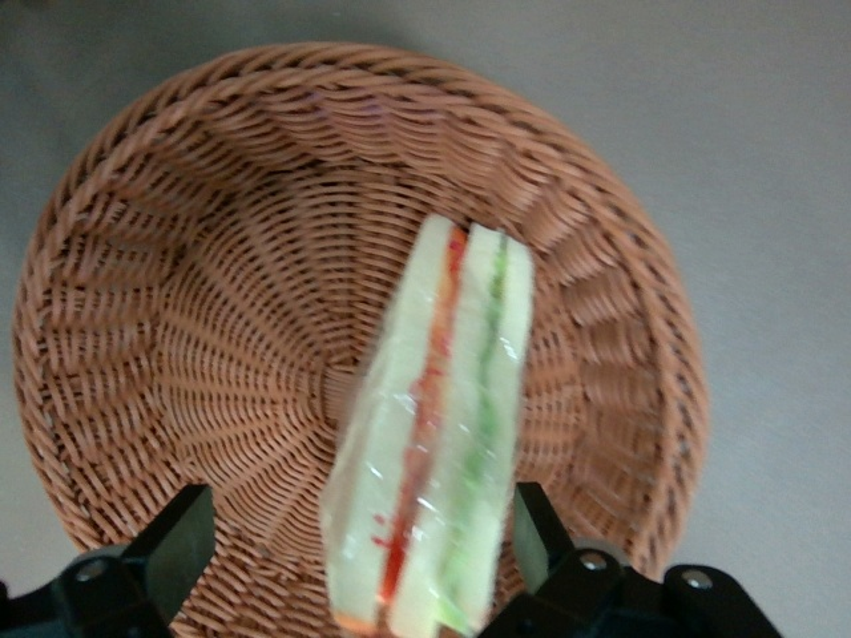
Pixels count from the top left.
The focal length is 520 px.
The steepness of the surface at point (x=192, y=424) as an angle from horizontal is 5 deg.
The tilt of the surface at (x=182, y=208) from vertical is 29 deg.
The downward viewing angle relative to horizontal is 75 deg.
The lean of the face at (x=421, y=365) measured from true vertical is 41 deg.
